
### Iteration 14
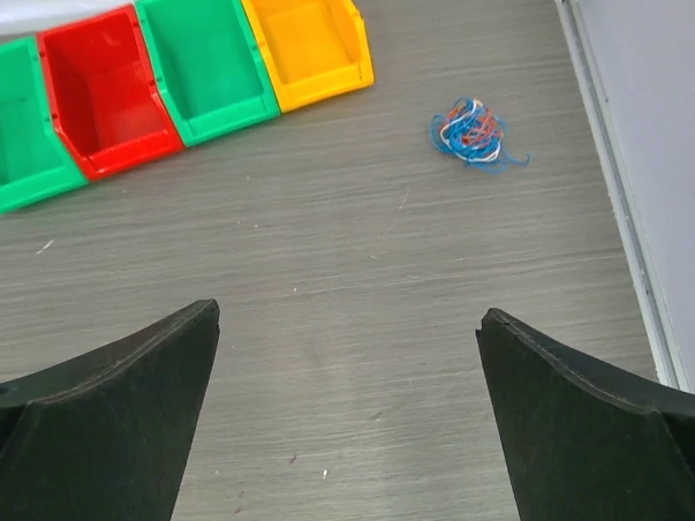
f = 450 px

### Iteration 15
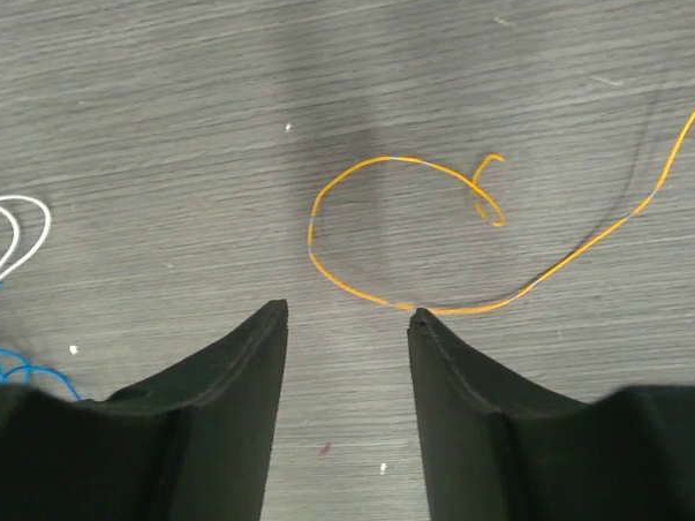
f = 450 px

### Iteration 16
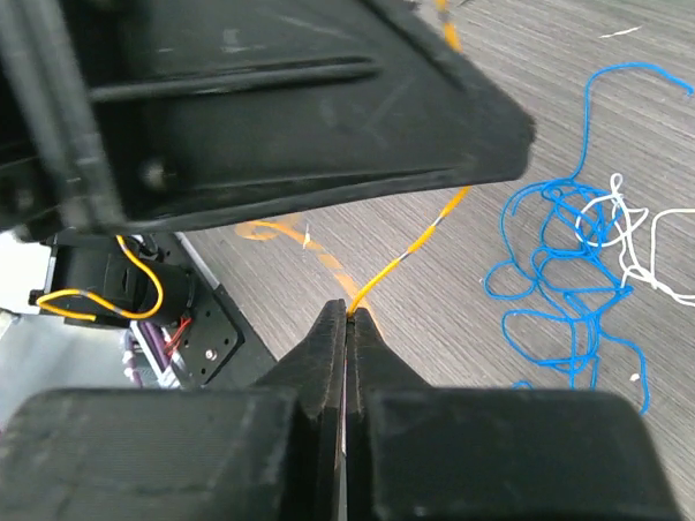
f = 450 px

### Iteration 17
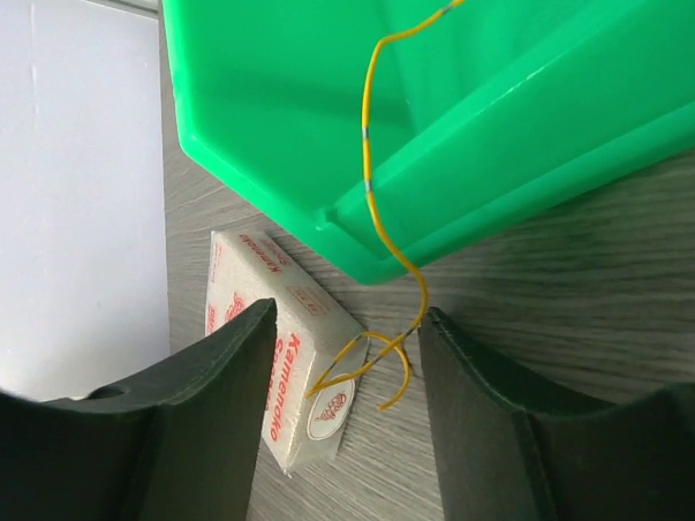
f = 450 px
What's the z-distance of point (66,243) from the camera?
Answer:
Around 0.451 metres
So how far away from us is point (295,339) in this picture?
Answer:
Around 0.174 metres
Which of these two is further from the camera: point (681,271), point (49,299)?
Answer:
Point (49,299)
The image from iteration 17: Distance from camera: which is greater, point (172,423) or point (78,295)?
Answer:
Point (78,295)
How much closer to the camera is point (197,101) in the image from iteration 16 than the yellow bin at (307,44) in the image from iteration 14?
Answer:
0.517 metres
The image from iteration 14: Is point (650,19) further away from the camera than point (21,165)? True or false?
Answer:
False
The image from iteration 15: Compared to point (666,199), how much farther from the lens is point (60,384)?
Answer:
Around 0.066 metres
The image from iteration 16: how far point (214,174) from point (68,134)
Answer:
Around 0.025 metres
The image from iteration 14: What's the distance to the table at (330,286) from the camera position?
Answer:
Around 0.506 metres
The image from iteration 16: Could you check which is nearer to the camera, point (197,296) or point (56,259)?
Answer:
Point (56,259)
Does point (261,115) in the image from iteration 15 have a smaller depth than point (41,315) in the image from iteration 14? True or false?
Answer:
True
